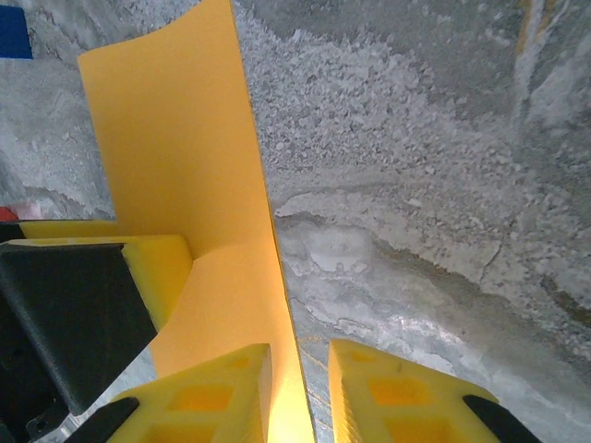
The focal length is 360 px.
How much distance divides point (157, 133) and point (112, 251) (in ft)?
0.208

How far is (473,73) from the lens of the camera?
0.252ft

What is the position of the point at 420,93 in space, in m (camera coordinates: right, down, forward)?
(0.029, -0.030, 0.085)

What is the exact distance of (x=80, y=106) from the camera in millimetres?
217

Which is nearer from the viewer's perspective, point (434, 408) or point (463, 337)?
point (434, 408)

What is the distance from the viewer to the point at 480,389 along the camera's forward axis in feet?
0.214

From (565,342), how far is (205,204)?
128 mm

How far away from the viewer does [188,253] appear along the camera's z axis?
0.166m

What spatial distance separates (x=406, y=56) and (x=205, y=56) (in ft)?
0.257

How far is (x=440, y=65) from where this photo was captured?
0.264 feet

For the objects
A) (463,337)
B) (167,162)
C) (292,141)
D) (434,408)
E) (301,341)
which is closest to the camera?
(434,408)

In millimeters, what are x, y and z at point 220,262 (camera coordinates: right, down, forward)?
(-33, 18, 158)

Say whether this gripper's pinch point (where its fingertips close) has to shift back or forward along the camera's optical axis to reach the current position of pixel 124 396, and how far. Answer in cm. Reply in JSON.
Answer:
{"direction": "back", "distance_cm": 2.8}

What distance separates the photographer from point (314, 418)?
14.5 centimetres

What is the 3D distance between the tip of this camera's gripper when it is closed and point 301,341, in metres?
0.045

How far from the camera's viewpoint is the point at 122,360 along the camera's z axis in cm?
12.6

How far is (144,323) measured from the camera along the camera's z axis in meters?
0.131

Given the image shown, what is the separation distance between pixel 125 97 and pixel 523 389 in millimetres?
191

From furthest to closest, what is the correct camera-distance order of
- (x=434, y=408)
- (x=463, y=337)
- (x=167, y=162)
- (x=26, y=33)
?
(x=26, y=33) > (x=167, y=162) > (x=463, y=337) > (x=434, y=408)

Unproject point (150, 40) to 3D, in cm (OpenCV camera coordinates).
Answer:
(-6.2, -7.7, 15.1)

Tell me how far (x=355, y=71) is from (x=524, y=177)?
0.158 ft

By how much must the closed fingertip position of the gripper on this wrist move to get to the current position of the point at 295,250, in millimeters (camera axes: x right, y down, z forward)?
(-2, -25, 34)

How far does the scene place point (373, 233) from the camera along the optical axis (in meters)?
0.104

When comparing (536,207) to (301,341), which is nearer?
(536,207)

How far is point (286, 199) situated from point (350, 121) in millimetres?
36

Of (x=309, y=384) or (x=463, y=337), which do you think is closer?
(x=463, y=337)

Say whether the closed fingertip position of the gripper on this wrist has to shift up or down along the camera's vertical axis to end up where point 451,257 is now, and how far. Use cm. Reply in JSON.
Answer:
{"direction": "up", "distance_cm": 2.7}
